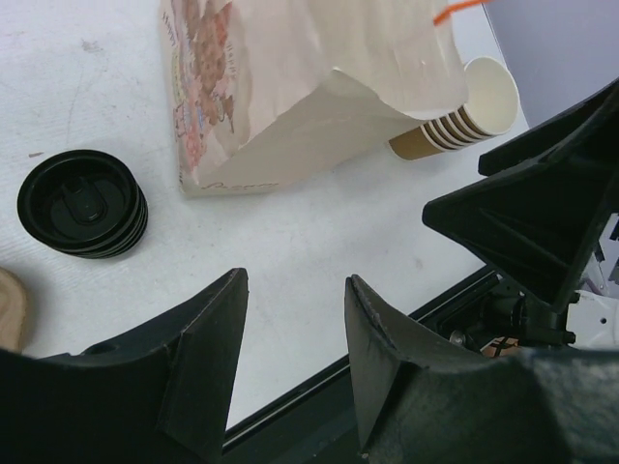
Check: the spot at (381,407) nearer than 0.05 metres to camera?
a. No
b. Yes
a
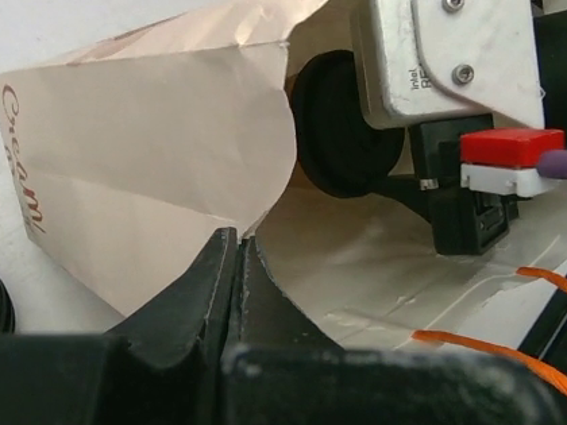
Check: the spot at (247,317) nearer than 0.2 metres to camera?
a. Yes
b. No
a
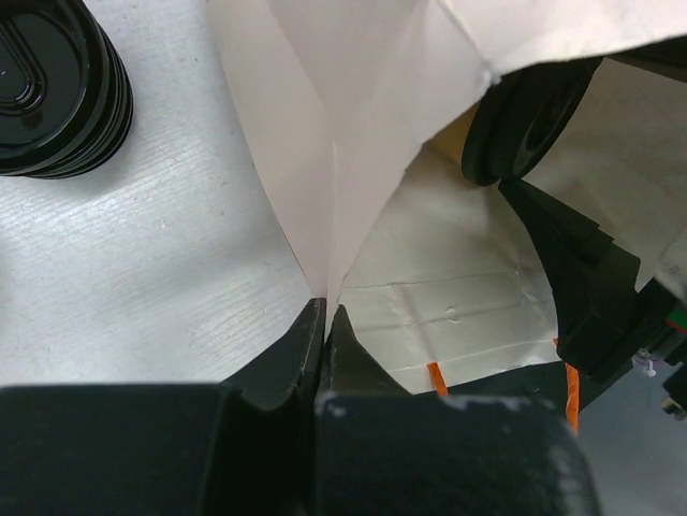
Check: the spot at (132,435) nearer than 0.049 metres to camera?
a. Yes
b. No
a
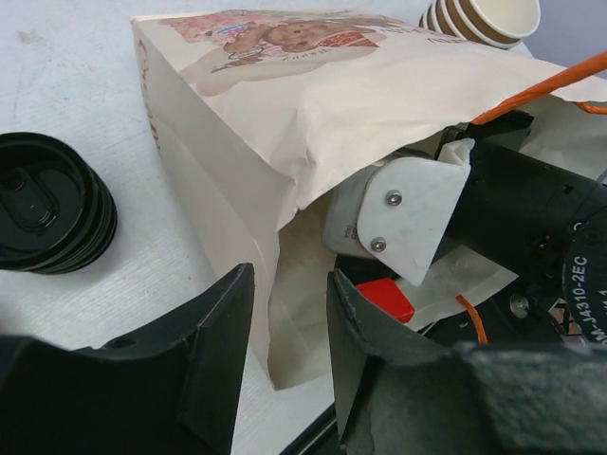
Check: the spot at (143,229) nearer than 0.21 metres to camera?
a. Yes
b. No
b
